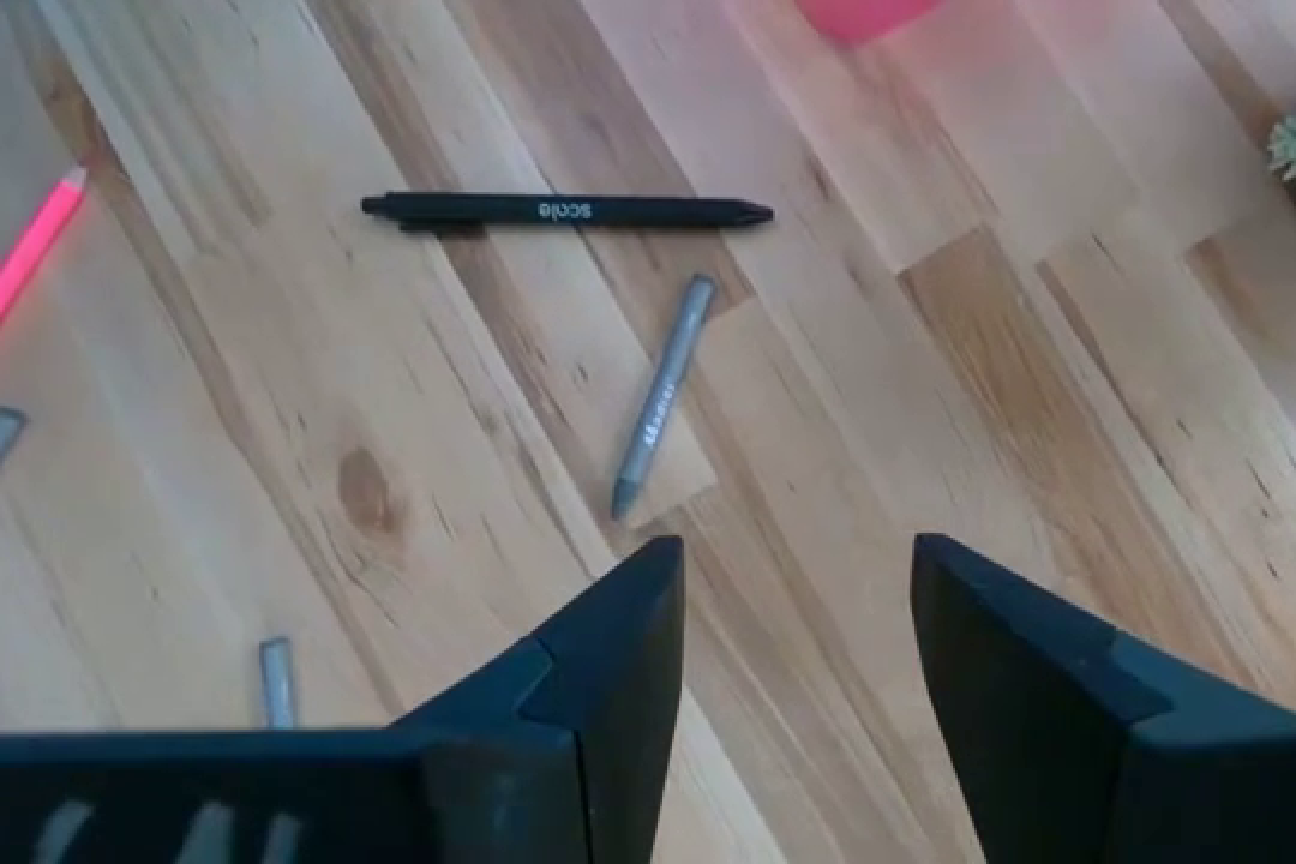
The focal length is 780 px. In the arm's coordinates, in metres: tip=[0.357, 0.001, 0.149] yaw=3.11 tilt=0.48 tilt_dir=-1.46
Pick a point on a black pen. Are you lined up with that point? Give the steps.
Black pen: at (567, 214)
Going straight down, the gripper lands at: (802, 543)
Gap right in the image ≈ -0.081 m
Gap up in the image ≈ 0.114 m
Image right, in the arm's axes = (cos(yaw), sin(yaw)) = (cos(3.11), sin(3.11)) = (-1.000, 0.032)
Image up, in the arm's axes = (-sin(yaw), cos(yaw)) = (-0.032, -1.000)
Move = gap right × image right + gap up × image up = -0.081 × (-1.000, 0.032) + 0.114 × (-0.032, -1.000) = (0.077, -0.117) m
Target = tip + move = (0.357, 0.001) + (0.077, -0.117) = (0.434, -0.116) m
Length of the move = √(0.077² + (-0.117)²) = 0.140 m
Lined up (within 0.02 m)? 0.140 ≥ 0.02, so no
